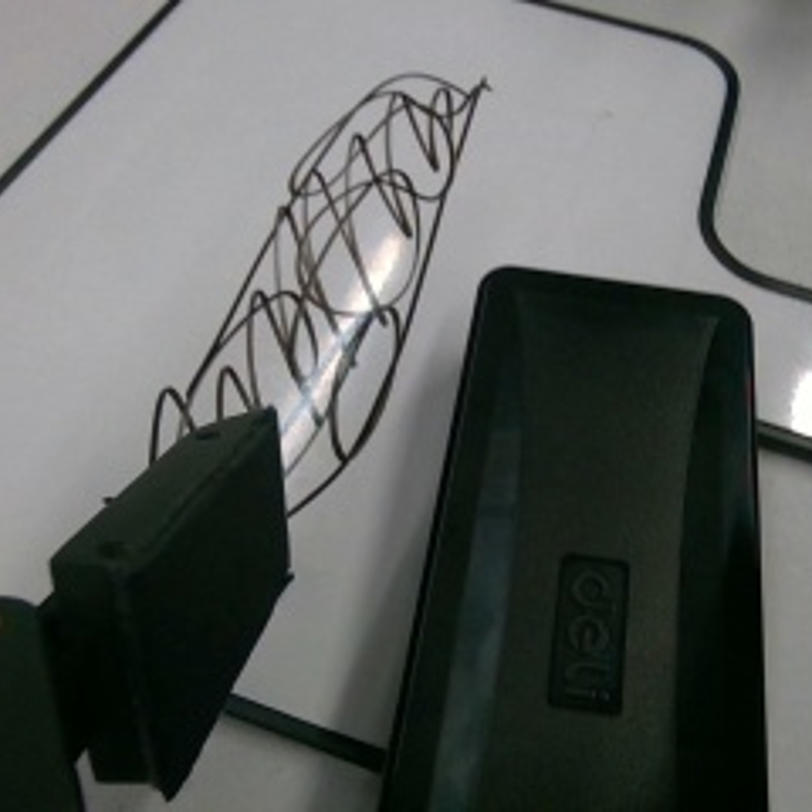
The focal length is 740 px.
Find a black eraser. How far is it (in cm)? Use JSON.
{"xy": [593, 543], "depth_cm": 10.7}
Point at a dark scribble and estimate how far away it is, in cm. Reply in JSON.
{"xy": [346, 289], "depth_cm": 16.2}
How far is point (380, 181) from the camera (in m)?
0.179
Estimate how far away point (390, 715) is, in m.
0.121
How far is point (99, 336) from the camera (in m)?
0.154
